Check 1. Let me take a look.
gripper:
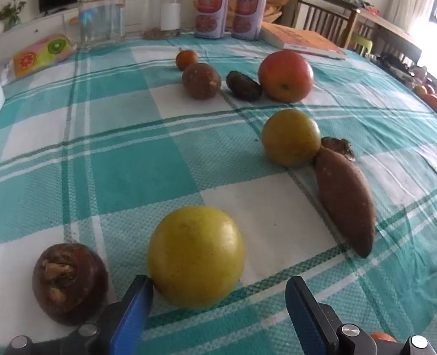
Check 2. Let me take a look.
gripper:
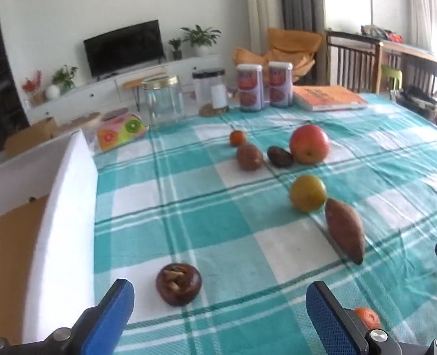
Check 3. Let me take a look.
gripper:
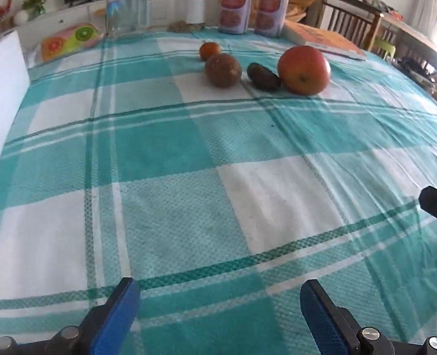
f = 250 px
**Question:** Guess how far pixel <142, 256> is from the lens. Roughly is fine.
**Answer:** 14 centimeters.

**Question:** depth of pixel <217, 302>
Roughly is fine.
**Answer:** 13 centimeters.

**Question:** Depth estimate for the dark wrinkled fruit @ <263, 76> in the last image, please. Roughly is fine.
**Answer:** 29 centimeters.

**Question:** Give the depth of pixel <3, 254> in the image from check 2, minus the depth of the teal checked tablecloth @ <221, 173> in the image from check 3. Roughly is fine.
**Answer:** 9 centimeters.

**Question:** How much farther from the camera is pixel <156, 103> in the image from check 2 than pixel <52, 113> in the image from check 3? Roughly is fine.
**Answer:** 33 centimeters.

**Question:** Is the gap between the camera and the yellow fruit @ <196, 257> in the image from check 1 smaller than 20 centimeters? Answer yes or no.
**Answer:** Yes.

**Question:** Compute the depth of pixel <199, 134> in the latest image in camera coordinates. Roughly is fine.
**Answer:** 22 centimeters.

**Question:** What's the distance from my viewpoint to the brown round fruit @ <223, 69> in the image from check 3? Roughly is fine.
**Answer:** 26 centimeters.

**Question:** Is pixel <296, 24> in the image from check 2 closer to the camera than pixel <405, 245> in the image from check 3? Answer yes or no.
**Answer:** No.

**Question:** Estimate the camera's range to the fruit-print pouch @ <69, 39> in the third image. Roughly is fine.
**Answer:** 36 centimeters.

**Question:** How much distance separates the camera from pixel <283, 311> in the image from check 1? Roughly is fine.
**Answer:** 13 centimeters.

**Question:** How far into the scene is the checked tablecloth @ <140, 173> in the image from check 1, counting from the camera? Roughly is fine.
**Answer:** 19 centimeters.

